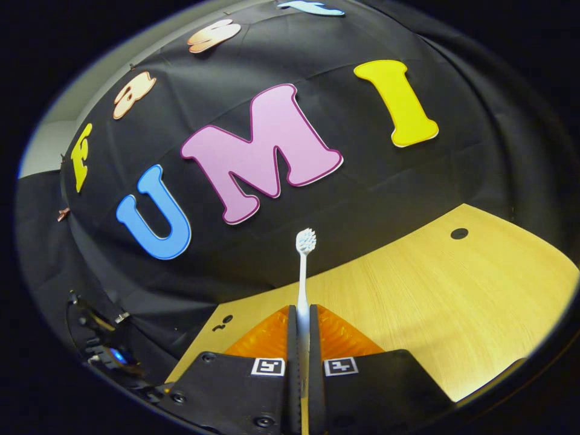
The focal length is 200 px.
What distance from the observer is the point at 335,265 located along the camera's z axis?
1.964ft

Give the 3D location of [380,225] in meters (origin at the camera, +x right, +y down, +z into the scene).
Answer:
(0.262, 0.026, 0.518)

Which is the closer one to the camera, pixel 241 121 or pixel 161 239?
pixel 241 121

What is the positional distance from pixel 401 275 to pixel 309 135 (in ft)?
1.450

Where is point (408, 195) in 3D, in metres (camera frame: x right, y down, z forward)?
(0.328, -0.072, 0.468)

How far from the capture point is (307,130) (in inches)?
16.37

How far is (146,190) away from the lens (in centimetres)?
48.4

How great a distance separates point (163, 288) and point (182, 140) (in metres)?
0.706

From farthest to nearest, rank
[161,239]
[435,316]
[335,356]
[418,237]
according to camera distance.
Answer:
[161,239] > [418,237] > [435,316] > [335,356]

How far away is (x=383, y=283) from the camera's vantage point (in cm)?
41.1

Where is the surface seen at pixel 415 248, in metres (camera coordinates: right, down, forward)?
(0.344, 0.095, 0.447)

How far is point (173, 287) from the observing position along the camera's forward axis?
0.675m

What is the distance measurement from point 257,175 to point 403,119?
41.6 centimetres

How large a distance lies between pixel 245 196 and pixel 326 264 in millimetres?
347

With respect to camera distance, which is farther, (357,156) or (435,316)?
(357,156)

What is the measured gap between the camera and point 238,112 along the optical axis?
15.96 inches

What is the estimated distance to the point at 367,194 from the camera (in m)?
0.477

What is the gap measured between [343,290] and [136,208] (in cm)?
71.8

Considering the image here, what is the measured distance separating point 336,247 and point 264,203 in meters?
0.257

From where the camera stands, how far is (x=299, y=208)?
50.5 centimetres

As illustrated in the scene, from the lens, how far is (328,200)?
0.490 meters

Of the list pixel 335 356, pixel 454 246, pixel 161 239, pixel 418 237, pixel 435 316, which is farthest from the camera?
pixel 161 239

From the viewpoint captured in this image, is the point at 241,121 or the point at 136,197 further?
the point at 136,197
